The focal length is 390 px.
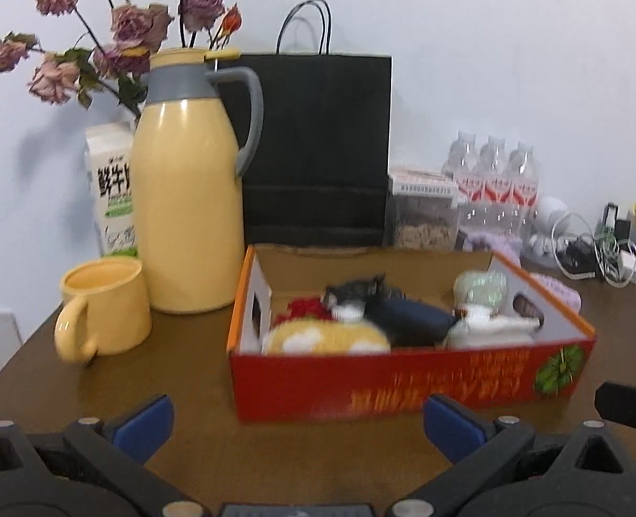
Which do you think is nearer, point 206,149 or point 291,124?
point 206,149

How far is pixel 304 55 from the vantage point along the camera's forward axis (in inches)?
20.20

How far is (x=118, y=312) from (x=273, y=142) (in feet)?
1.069

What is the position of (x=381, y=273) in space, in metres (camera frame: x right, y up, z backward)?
(0.080, -0.019, -0.493)

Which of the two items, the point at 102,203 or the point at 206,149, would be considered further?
the point at 102,203

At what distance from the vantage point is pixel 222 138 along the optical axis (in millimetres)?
421

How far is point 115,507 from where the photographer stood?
0.050 m

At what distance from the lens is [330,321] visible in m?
0.327

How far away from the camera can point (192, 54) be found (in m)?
0.381

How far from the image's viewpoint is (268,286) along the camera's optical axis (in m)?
0.487

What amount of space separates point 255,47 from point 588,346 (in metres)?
0.632

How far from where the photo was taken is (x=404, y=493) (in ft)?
0.745

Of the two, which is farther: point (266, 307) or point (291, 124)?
point (291, 124)

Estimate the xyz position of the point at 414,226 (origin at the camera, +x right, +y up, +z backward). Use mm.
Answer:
(147, 50, -586)

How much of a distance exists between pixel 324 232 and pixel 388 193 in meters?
0.113

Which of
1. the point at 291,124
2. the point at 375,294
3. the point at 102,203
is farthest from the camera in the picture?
the point at 291,124

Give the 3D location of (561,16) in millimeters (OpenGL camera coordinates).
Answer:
(494, 506, -569)

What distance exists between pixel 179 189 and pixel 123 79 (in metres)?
0.243

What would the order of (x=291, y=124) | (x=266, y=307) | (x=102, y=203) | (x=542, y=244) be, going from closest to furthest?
(x=266, y=307) < (x=102, y=203) < (x=291, y=124) < (x=542, y=244)

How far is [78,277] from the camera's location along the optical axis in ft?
1.245

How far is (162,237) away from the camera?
0.420 meters

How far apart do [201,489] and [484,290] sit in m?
0.371

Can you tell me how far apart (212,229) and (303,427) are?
0.248 meters
